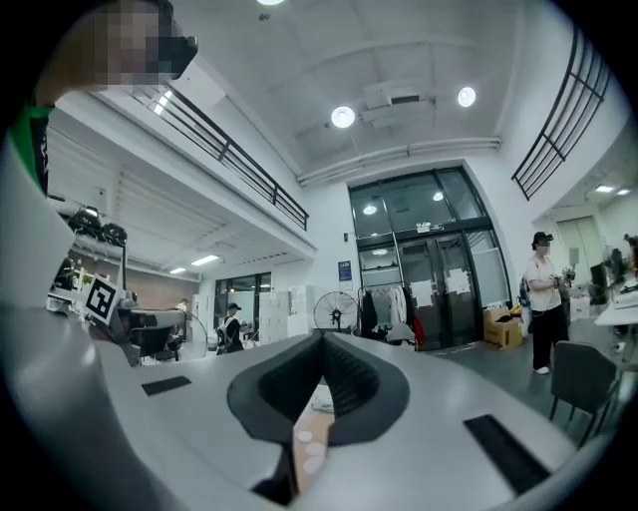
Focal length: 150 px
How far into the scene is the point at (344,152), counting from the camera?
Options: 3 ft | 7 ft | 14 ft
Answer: 14 ft
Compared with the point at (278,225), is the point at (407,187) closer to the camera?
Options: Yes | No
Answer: No
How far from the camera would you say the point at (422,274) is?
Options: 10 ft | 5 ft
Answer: 10 ft
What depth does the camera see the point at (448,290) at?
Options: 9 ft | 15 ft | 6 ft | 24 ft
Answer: 9 ft
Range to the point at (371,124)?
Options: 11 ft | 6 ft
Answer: 11 ft
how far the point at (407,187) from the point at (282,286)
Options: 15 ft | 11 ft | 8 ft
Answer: 15 ft
